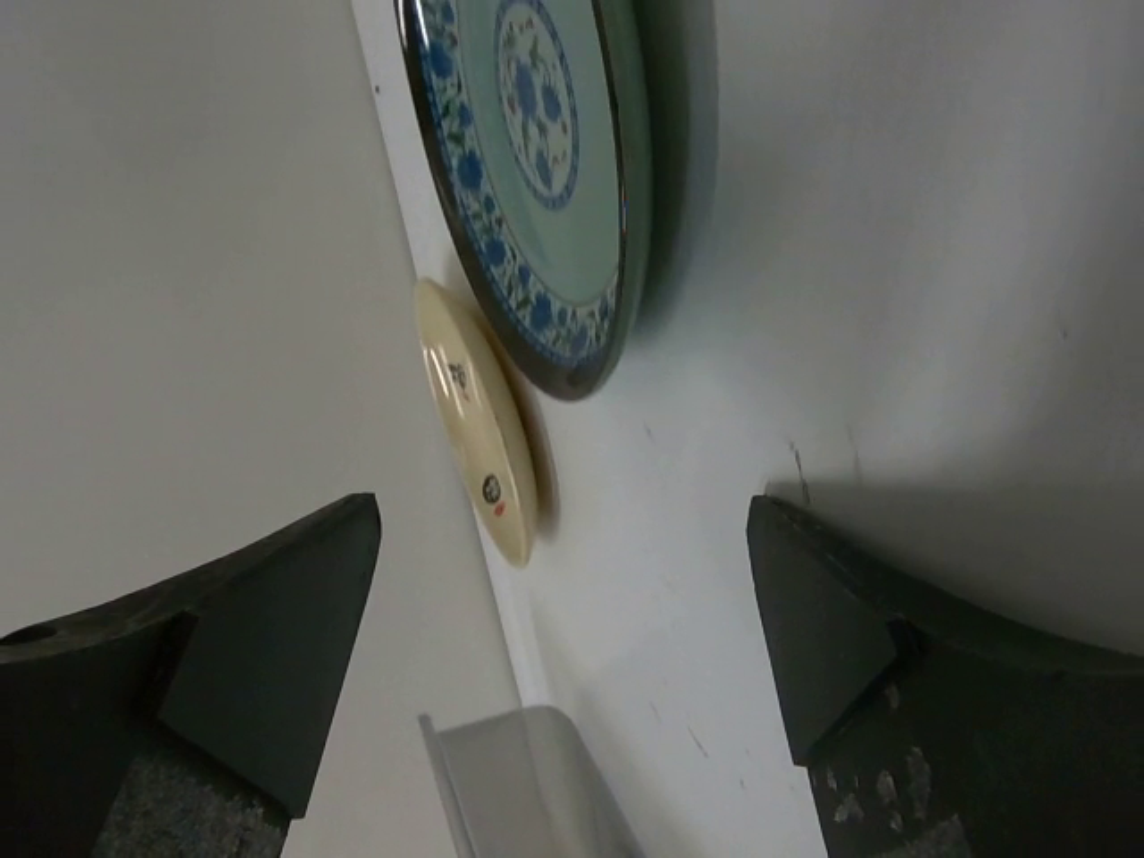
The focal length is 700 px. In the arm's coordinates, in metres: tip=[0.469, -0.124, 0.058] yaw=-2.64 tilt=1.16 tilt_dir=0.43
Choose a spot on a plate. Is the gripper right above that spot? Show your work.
Plate: pixel (529, 99)
Going straight down, the gripper lands at: (722, 458)
Offset right in the image ~ -0.096 m
Offset up in the image ~ 0.048 m
Image right, in the arm's axes = (cos(yaw), sin(yaw)) = (cos(-2.64), sin(-2.64)) = (-0.877, -0.481)
Image up, in the arm's axes = (-sin(yaw), cos(yaw)) = (0.481, -0.877)
Move = offset right * image right + offset up * image up = -0.096 * (-0.877, -0.481) + 0.048 * (0.481, -0.877) = (0.107, 0.004) m
Goal = tip + move = (0.469, -0.124) + (0.107, 0.004) = (0.576, -0.120) m
Length of the move = sqrt(0.107**2 + 0.004**2) = 0.107 m
Lined up (within 0.02 m)? 0.107 >= 0.02, so no
